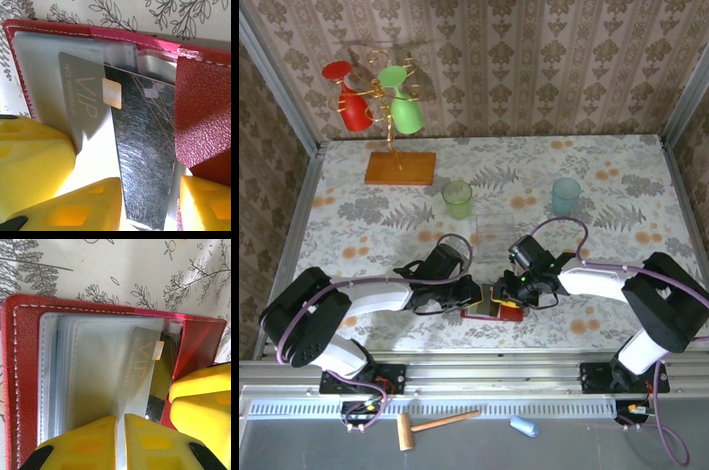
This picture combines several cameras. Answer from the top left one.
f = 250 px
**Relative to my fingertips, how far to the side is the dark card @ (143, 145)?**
0.3 centimeters left

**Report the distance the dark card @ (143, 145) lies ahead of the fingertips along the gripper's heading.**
0.8 centimeters

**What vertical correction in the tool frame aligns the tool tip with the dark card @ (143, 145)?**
1.4 centimeters up

